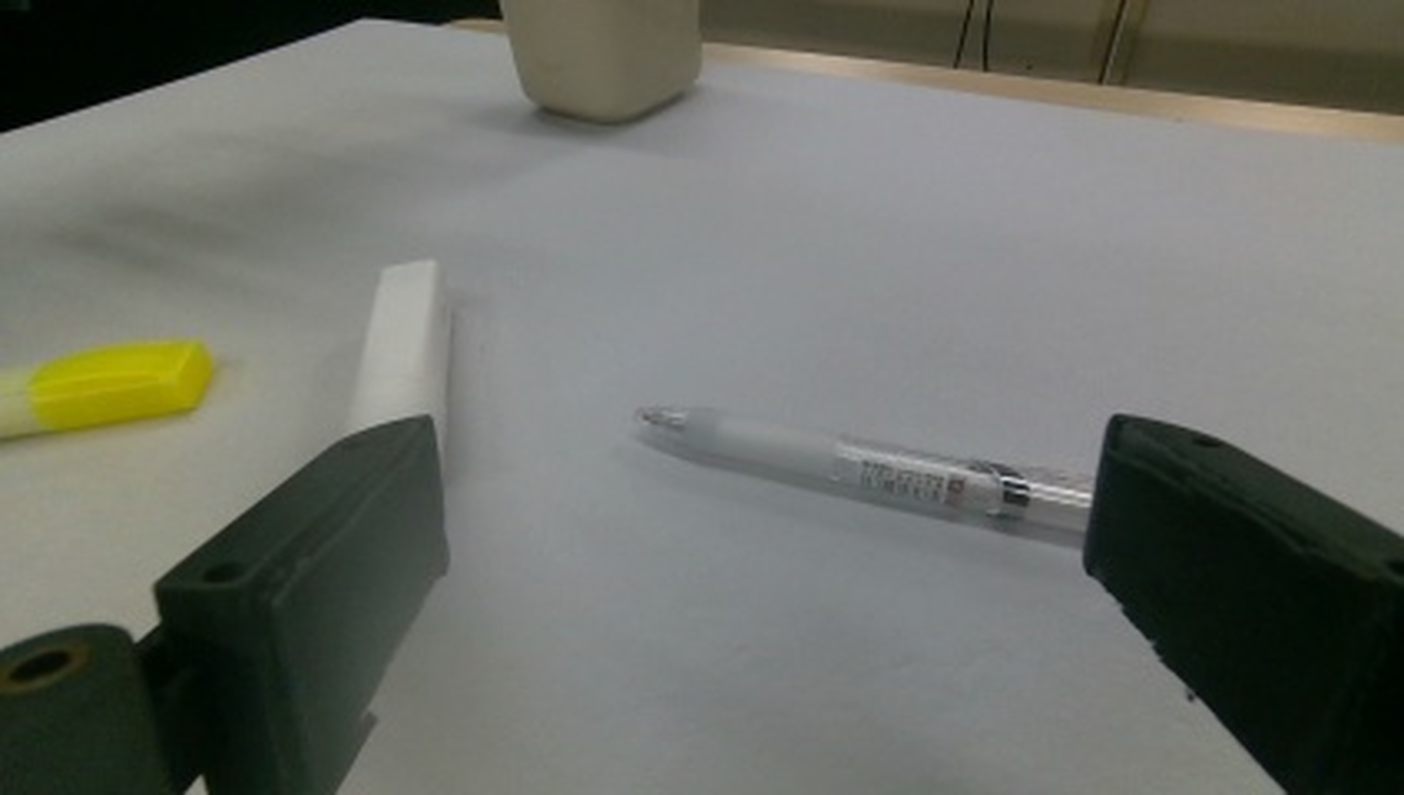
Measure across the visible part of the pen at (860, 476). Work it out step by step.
Physical size: about 1.3 cm
Endpoints: (857, 495), (866, 443)
Size in the image = sqrt((866 - 857)^2 + (495 - 443)^2) = 53 px
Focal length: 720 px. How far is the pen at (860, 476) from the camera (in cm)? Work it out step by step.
Distance from the camera = focal length * physical size / size in the image = 720 * 1.3 / 53 = 17.7 cm
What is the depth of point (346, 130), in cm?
38.6
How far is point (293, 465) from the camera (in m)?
0.193
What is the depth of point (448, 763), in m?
0.130
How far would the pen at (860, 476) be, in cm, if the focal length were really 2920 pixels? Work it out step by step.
Distance from the camera = focal length * physical size / size in the image = 2920 * 1.3 / 53 = 71.6 cm
